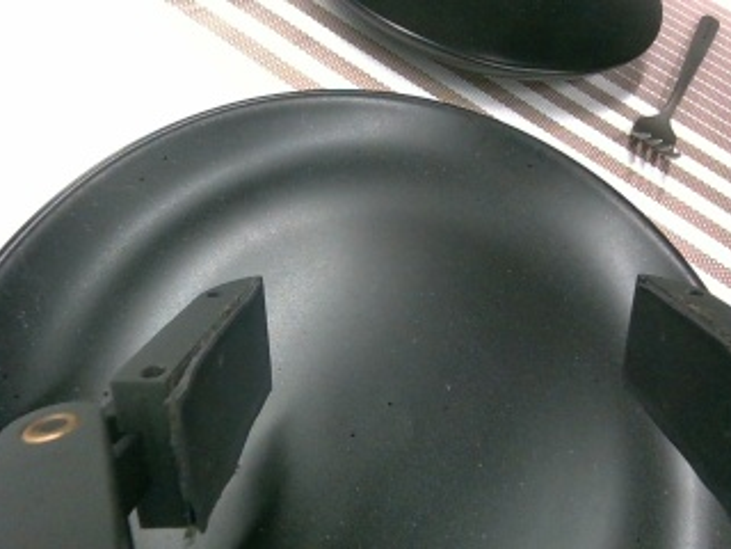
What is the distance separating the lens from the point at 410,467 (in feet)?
0.434

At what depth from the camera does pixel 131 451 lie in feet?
0.213

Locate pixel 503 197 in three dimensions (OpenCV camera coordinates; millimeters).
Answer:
(50, -28, 175)

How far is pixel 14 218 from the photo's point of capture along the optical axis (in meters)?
0.169

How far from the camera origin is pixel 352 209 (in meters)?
0.170

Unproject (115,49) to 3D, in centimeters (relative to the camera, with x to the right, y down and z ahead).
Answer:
(-10.4, -9.4, 21.4)

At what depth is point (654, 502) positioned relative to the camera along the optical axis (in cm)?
13.3

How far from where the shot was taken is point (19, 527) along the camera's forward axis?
0.162 feet

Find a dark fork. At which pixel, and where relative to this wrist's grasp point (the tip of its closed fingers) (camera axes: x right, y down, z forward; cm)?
(677, 85), offset (16.2, -11.6, 15.9)

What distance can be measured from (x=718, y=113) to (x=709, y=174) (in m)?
0.056

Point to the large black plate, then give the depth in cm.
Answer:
(396,264), 16.3 cm

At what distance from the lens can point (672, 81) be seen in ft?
0.906

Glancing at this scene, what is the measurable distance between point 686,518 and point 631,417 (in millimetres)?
29

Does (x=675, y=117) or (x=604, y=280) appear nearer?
(x=604, y=280)

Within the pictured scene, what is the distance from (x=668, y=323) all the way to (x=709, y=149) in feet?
0.739

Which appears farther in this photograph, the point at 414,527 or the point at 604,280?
the point at 604,280

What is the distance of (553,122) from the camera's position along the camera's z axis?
0.785 feet

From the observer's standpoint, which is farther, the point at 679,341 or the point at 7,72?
the point at 7,72

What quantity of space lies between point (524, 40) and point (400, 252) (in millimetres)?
162
